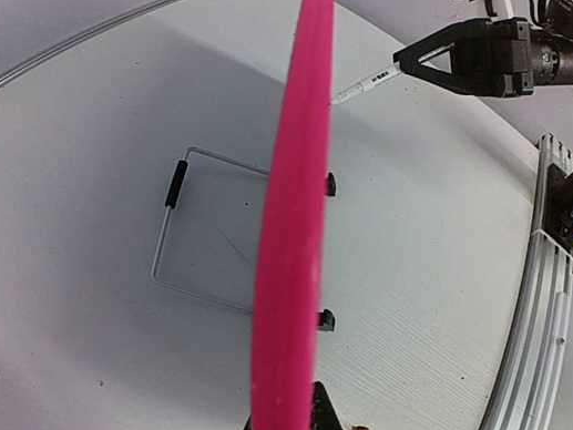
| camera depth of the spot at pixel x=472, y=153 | 0.565 meters |
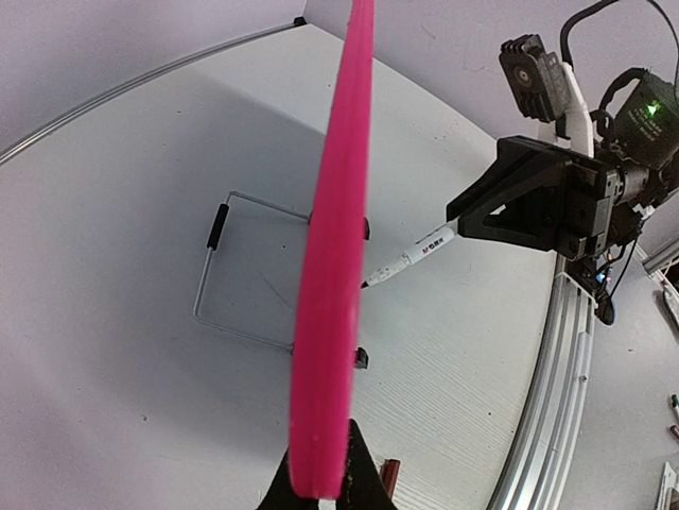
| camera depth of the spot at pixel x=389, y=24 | 0.698 meters |
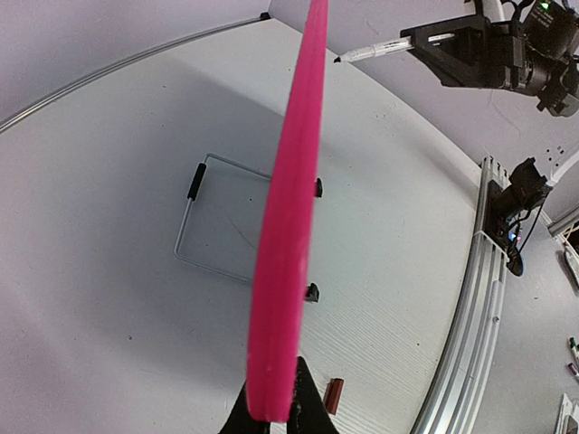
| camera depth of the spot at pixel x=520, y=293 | 0.484 meters |
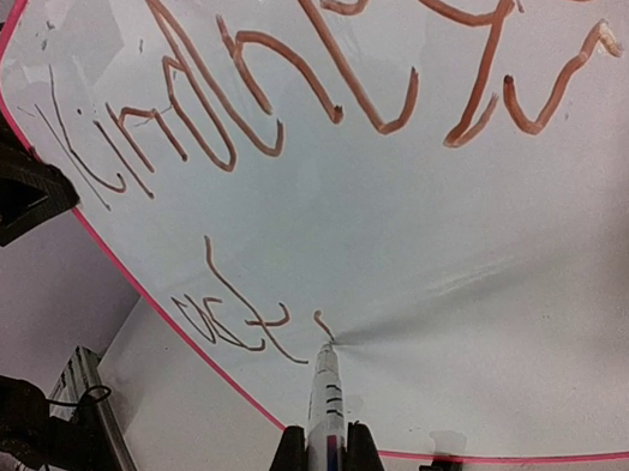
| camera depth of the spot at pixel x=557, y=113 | 0.078 meters |
